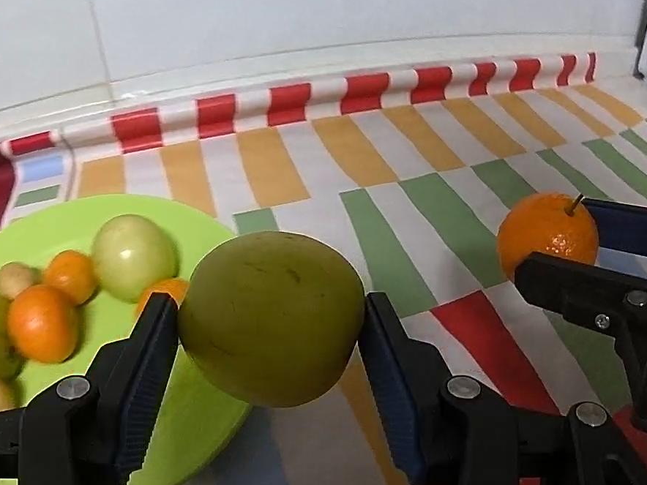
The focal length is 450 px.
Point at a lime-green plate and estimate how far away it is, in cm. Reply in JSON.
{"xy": [200, 418], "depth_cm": 18.1}
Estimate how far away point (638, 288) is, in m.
0.093
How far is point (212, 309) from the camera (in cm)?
10.4
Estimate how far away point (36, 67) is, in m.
0.342
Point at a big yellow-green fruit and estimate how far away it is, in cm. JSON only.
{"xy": [270, 316], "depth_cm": 9.9}
